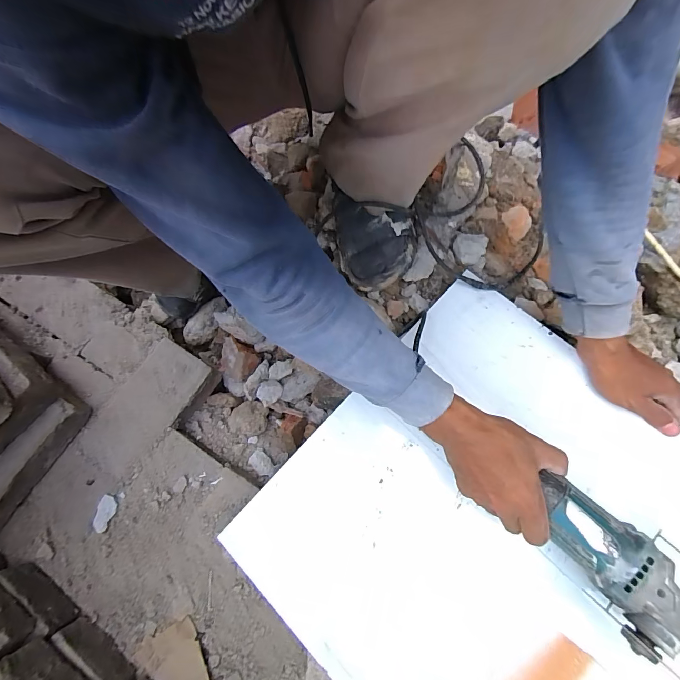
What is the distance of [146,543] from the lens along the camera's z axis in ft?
1.685

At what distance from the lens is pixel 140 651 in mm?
465

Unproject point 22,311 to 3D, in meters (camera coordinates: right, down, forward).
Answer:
(-0.568, -0.050, 0.638)

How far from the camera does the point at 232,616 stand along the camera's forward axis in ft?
1.582

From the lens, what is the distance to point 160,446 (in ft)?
1.811

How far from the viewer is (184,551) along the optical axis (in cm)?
50.9

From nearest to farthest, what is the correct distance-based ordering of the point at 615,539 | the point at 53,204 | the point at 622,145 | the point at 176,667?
the point at 53,204 < the point at 622,145 < the point at 615,539 < the point at 176,667

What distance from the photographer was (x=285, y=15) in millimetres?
308

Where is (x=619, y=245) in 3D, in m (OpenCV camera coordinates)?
(0.288, -0.098, 0.369)

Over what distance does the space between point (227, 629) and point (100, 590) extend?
188 mm

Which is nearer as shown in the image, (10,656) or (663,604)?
(663,604)

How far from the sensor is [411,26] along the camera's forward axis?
0.667ft

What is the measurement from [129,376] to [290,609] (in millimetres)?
419

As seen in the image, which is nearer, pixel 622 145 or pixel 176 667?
pixel 622 145

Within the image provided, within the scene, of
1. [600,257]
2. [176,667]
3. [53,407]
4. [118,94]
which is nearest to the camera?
[118,94]

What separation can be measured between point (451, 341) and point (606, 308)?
17.7cm

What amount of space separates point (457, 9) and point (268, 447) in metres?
0.578

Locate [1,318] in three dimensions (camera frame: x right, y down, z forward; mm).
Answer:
(-594, -38, 627)

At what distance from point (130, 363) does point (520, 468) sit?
0.579m

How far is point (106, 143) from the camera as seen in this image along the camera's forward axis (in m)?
0.198

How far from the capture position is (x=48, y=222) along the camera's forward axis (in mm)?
251

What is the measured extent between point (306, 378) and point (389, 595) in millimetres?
330

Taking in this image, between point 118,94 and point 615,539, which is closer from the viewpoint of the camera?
point 118,94
